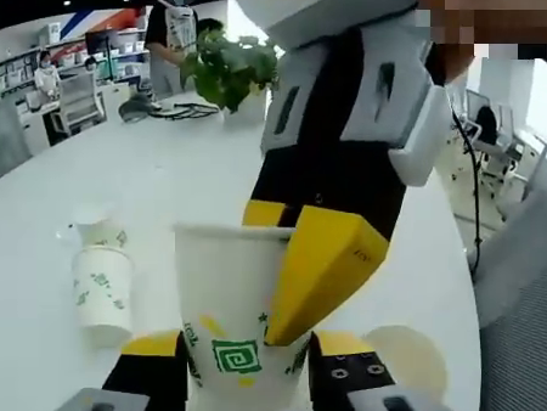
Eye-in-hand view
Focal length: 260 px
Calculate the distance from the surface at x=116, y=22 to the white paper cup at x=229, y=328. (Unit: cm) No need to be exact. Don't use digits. six hundred fifty-three centimetres
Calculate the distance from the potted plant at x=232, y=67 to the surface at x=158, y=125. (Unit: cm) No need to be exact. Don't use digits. thirty-four centimetres
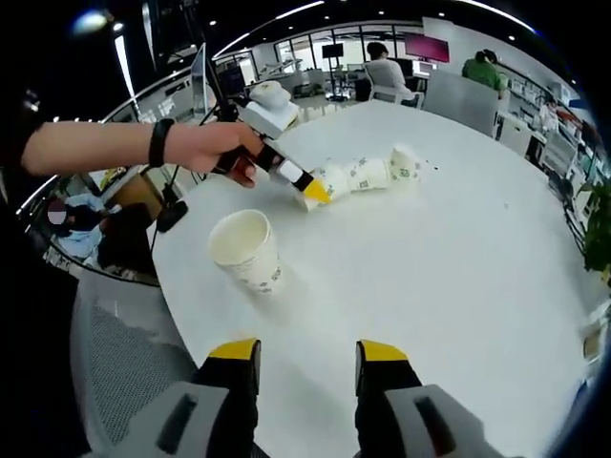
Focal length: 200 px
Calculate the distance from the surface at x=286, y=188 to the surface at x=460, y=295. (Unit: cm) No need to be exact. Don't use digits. thirty-seven centimetres
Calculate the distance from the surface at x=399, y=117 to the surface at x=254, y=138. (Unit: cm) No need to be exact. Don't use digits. seventy-two centimetres
